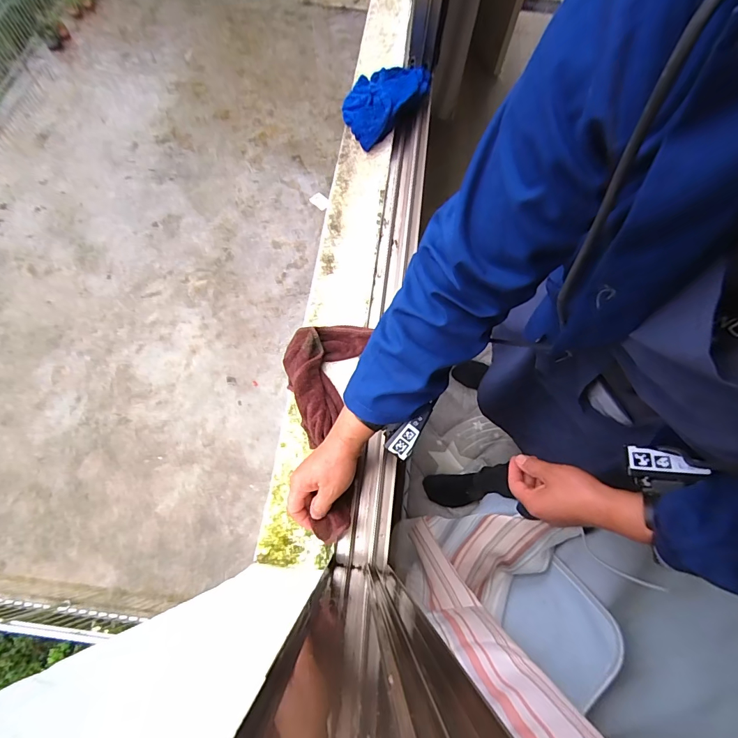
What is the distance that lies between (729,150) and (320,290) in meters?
0.549

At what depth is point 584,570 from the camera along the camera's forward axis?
2.335ft

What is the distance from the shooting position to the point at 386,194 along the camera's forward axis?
71.3cm

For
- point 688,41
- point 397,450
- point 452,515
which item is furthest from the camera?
point 452,515

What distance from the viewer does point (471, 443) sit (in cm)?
109.2

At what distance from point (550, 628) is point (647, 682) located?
0.165 metres

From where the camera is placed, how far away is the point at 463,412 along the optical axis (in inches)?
44.36

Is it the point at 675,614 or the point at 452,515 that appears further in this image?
the point at 452,515

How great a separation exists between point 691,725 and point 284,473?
2.489ft

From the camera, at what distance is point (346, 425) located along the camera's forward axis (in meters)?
0.427

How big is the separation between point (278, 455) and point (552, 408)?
40.8cm

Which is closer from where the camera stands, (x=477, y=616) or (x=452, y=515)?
(x=477, y=616)

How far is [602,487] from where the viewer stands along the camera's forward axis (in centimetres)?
38.2

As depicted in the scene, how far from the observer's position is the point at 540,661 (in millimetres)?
671

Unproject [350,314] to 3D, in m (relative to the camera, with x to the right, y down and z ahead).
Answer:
(-0.030, -0.089, 0.631)

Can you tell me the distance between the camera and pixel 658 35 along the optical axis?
0.152m

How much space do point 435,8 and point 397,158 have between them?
0.835ft

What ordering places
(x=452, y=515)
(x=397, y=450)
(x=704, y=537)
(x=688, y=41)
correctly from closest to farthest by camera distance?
(x=688, y=41) → (x=704, y=537) → (x=397, y=450) → (x=452, y=515)

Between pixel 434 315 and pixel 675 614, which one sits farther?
pixel 675 614

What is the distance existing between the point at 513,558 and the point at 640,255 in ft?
2.304

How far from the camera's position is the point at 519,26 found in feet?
6.702

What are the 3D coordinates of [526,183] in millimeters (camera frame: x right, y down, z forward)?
(96, -113, 236)

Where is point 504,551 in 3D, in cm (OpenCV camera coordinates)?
(26.0, 35.0, 74.5)
